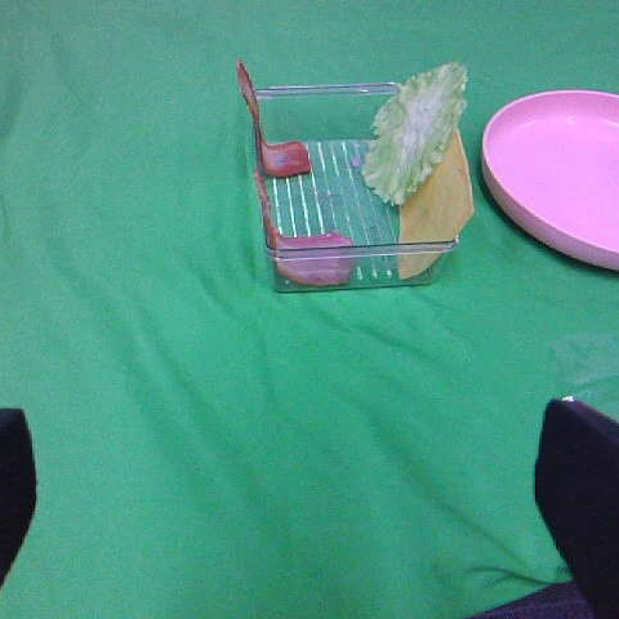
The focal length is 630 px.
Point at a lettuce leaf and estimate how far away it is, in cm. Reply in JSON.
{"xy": [414, 125], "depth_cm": 50.8}
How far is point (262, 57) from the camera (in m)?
0.66
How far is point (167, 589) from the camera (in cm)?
33.1
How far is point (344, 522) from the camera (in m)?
0.36
